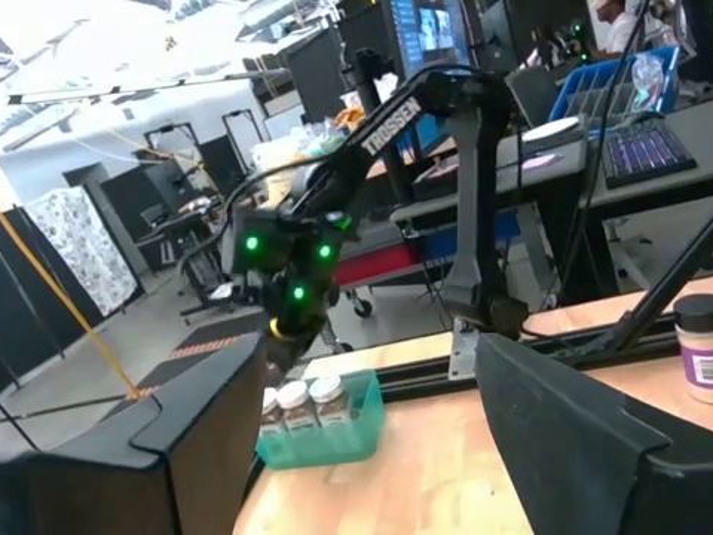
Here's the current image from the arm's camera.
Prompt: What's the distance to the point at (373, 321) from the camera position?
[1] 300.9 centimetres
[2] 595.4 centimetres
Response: 1

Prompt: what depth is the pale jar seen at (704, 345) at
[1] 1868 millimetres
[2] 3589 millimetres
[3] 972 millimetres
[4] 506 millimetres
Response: 4

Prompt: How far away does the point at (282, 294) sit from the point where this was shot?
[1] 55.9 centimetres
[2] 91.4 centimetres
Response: 1

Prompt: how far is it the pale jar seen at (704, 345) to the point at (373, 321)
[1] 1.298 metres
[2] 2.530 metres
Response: 2

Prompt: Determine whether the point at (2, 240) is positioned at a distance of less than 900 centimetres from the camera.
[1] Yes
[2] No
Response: 1

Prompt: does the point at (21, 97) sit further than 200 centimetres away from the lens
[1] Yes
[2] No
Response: 1

